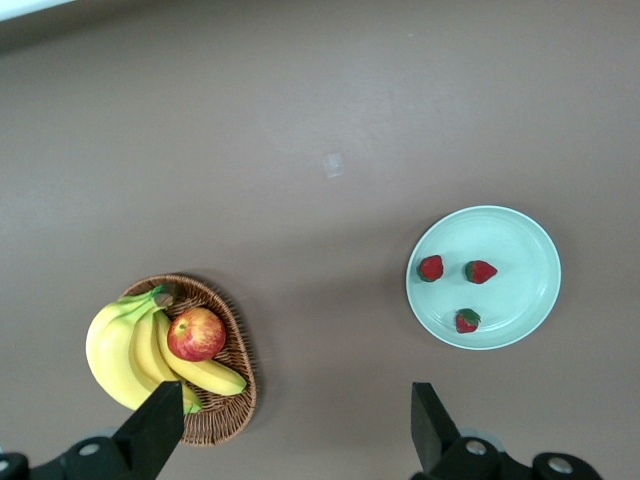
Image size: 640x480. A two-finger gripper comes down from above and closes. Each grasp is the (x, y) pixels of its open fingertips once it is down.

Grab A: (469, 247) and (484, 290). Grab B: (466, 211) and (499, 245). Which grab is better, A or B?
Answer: A

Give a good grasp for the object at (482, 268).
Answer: [[478, 287], [479, 251]]

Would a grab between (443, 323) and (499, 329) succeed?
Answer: No

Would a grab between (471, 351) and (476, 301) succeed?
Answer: Yes

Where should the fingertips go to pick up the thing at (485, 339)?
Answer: [[470, 351], [472, 300]]

